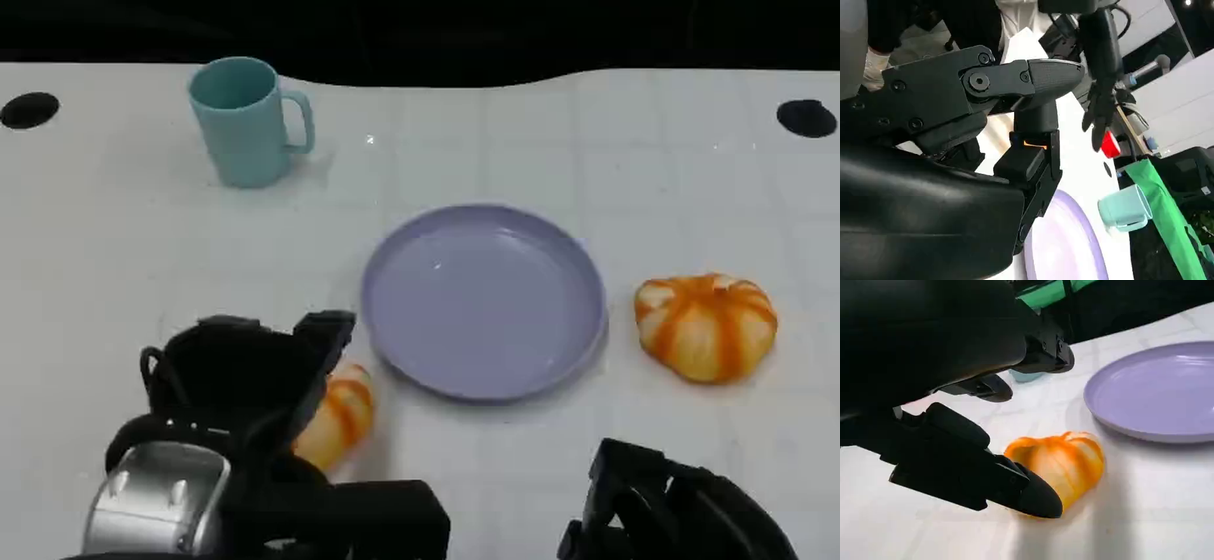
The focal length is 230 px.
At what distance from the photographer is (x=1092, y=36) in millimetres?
253

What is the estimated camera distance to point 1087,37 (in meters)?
0.256
